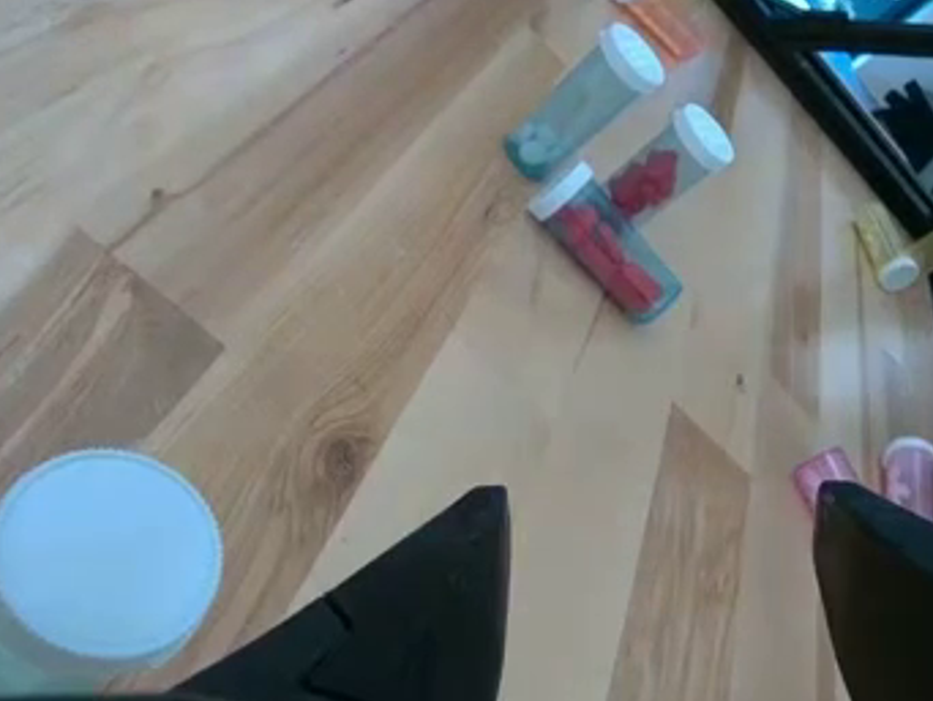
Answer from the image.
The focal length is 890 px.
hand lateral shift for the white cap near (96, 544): Left by 6.7 centimeters.
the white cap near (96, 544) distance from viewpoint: 10.2 centimeters.
